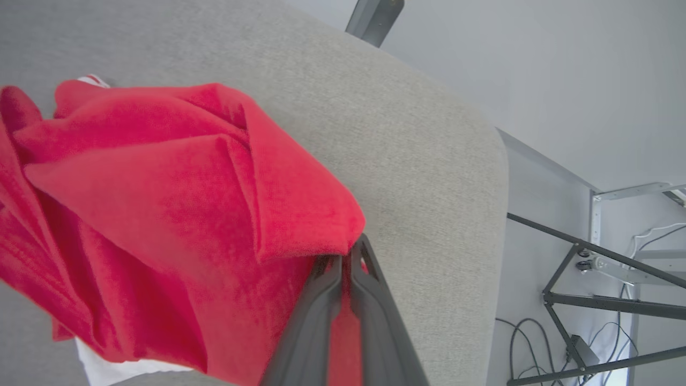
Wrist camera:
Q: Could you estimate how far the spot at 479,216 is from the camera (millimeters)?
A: 302mm.
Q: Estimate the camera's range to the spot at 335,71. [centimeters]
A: 27.3cm.
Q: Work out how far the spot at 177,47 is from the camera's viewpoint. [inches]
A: 8.5in.
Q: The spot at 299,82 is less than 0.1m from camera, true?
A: No.
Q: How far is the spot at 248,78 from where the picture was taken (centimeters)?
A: 23.4cm.
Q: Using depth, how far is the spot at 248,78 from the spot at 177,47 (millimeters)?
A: 61mm.
